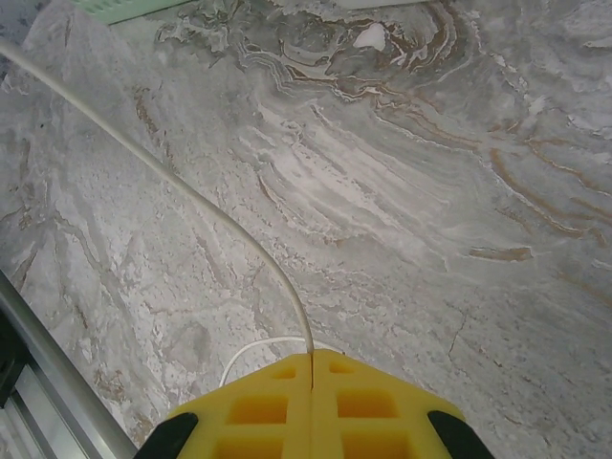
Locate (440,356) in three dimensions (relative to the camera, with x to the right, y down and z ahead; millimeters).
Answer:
(58, 55, 162)

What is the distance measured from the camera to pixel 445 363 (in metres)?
0.16

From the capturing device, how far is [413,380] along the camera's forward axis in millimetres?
165

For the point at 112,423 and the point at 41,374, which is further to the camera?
the point at 41,374

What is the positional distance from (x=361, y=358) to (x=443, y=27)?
7.12 inches

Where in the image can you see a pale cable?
(190, 196)

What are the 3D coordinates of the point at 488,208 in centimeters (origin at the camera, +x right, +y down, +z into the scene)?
(8.2, -1.0, 16.8)

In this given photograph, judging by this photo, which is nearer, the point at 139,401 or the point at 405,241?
the point at 405,241

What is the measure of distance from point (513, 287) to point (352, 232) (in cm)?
7.9

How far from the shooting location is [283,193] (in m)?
0.23

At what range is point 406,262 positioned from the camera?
18.0 centimetres

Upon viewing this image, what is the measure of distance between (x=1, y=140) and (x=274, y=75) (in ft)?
1.32

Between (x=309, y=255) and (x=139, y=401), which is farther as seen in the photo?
(x=139, y=401)

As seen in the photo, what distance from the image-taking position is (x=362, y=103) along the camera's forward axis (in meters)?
0.21

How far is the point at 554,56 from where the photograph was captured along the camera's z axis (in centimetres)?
17.1

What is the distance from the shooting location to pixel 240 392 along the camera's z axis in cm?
7.2

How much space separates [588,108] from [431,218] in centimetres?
8.0

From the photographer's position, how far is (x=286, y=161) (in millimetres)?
231
